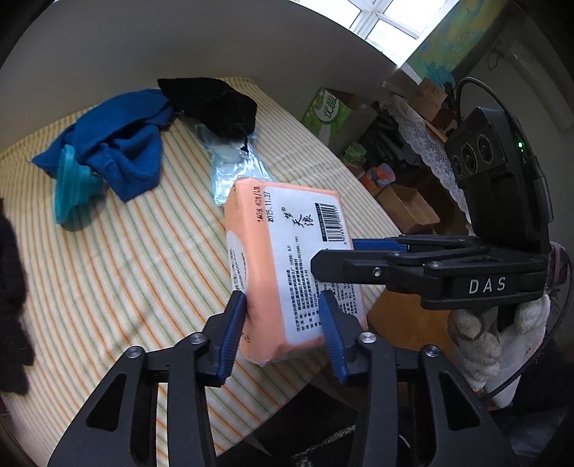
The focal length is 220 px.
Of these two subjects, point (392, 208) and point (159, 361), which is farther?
point (392, 208)

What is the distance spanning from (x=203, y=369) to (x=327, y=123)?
1.983 feet

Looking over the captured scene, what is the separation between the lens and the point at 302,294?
0.12 meters

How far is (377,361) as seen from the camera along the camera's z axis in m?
0.06

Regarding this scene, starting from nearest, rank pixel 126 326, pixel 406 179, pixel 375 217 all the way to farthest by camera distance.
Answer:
pixel 126 326 < pixel 375 217 < pixel 406 179

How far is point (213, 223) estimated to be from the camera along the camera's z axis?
17.5cm

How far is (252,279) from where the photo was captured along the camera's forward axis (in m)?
0.11

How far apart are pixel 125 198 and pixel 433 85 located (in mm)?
1082

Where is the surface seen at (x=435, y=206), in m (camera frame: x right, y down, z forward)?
(0.871, -0.183, 1.030)

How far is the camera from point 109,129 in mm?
142

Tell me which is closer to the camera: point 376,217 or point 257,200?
point 257,200

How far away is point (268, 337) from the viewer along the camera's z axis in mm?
104

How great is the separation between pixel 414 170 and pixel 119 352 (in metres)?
0.90

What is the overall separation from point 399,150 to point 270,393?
778 millimetres

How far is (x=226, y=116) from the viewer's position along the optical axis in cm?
17.9

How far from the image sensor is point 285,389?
133mm

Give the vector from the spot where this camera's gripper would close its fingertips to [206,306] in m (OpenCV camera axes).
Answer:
(-0.053, 0.013, 0.012)

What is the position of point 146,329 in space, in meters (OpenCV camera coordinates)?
(-0.090, 0.060, 0.118)

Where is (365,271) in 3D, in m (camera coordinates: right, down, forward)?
(0.040, 0.016, 0.102)

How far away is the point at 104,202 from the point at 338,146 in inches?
24.37

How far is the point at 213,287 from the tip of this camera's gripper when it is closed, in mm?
54

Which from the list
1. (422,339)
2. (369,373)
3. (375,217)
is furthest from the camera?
(422,339)

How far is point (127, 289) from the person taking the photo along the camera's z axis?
12.4cm

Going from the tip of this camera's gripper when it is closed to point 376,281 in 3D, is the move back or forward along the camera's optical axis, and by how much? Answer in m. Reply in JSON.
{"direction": "back", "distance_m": 0.030}

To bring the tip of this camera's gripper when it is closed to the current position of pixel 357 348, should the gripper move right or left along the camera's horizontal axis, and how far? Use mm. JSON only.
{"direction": "right", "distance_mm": 28}

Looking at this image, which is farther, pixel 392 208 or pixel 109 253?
pixel 392 208

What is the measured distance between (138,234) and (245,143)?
0.13 metres
